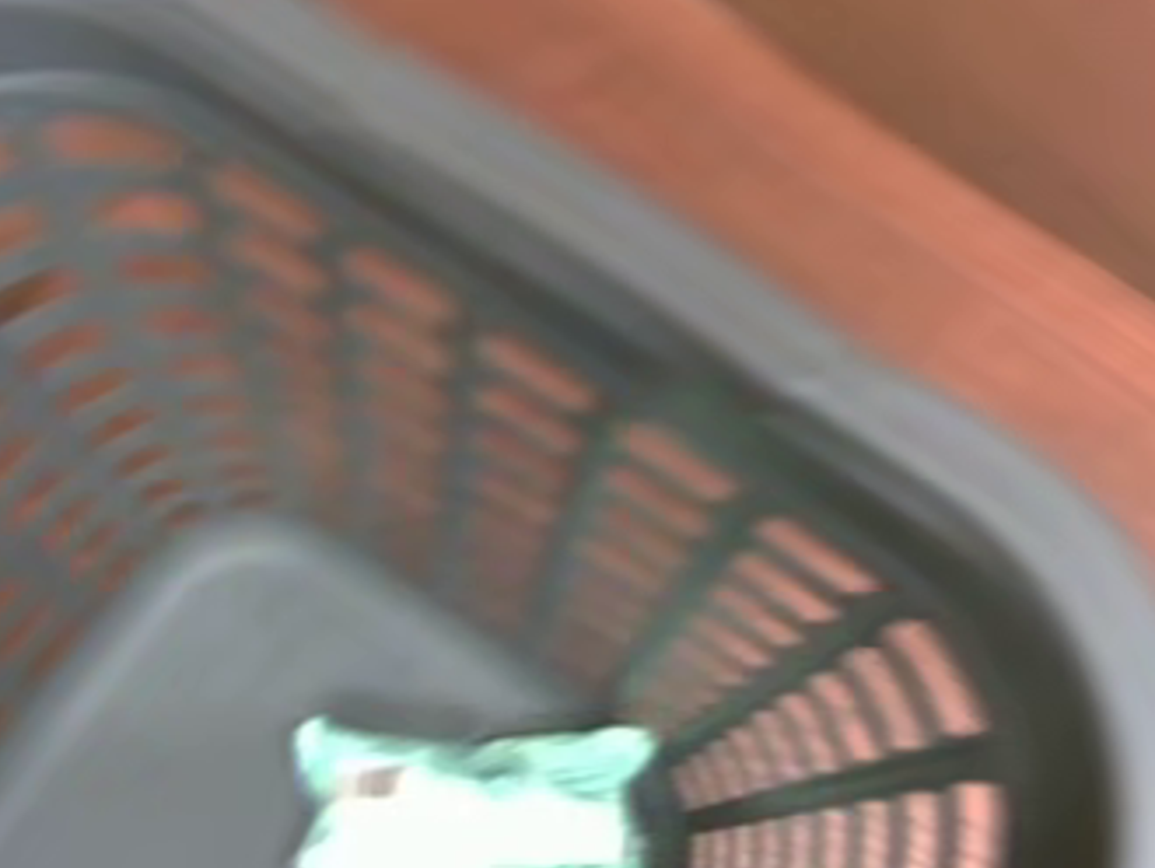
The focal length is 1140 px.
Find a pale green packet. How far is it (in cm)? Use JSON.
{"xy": [470, 852], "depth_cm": 39.7}
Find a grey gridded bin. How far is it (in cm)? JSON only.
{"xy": [127, 397], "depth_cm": 32.7}
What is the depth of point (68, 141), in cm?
23.1
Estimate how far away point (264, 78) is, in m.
0.20
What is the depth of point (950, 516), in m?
0.20
